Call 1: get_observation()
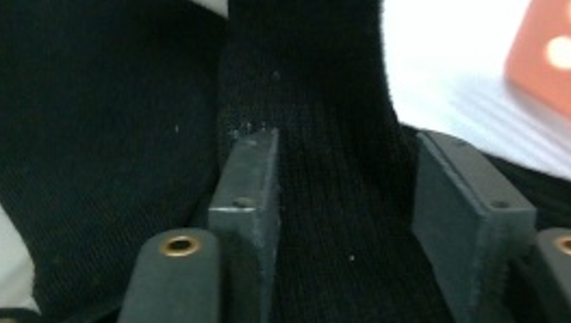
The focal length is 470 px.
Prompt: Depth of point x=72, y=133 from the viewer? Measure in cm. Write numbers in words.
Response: Twelve centimetres

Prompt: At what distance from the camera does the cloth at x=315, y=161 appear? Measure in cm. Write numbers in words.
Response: Ten centimetres

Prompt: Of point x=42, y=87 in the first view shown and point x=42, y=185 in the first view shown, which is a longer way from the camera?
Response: Point x=42, y=87 in the first view shown

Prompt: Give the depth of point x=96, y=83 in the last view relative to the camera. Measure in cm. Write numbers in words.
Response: Thirteen centimetres

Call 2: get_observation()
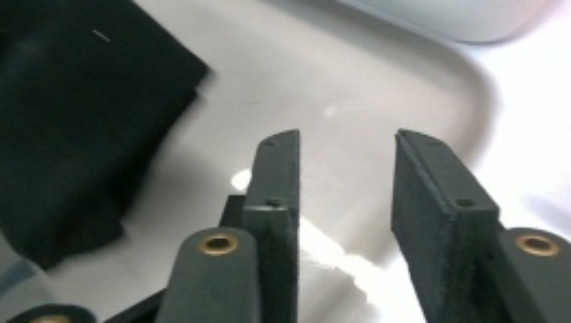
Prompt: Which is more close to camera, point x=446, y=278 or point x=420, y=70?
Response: Point x=446, y=278

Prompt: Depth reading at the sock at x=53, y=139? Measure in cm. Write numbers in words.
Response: Fourteen centimetres

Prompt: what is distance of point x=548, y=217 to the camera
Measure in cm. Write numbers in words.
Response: Fifteen centimetres

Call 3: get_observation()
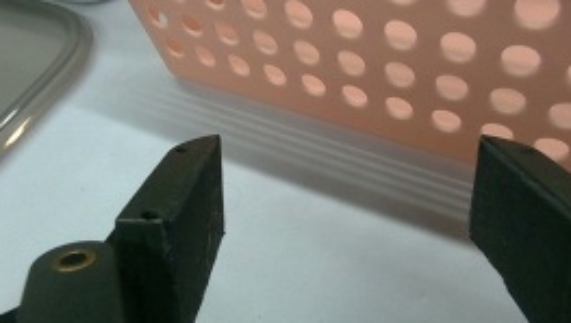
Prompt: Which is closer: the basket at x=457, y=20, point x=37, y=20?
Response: The basket at x=457, y=20

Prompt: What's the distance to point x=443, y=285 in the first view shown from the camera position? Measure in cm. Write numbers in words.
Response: Eight centimetres

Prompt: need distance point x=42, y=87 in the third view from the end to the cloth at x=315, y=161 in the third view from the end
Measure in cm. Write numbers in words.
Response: Eight centimetres

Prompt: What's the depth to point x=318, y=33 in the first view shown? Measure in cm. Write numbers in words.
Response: Ten centimetres

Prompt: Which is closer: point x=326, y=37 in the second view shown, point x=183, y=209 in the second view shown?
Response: Point x=183, y=209 in the second view shown

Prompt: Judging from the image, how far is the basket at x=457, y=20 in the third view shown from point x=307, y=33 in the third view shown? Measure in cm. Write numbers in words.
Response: Four centimetres

